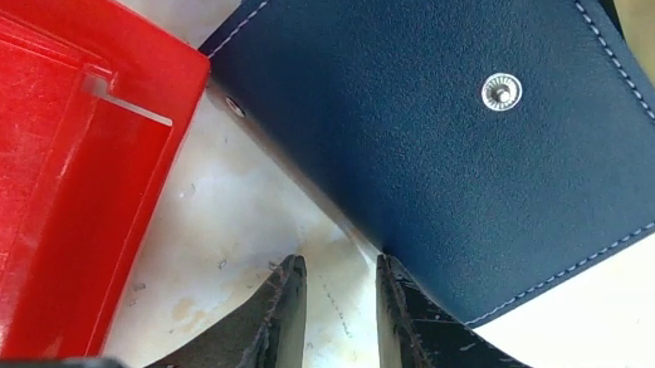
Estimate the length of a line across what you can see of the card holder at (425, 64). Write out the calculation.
True span ≈ 7.7 cm
Opposite edges: (316, 186), (599, 2)
Span in pixels = √((599 − 316)² + (186 − 2)²) = 338 px
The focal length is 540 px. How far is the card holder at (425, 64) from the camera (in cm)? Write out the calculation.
Distance = focal length × true span ÷ span in pixels = 540 × 7.7 ÷ 338 = 12.3 cm
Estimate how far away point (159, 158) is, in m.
0.109
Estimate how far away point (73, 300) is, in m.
0.105
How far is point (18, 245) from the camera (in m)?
0.096
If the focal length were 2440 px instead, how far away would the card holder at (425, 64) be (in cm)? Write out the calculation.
Distance = focal length × true span ÷ span in pixels = 2440 × 7.7 ÷ 338 = 55.6 cm
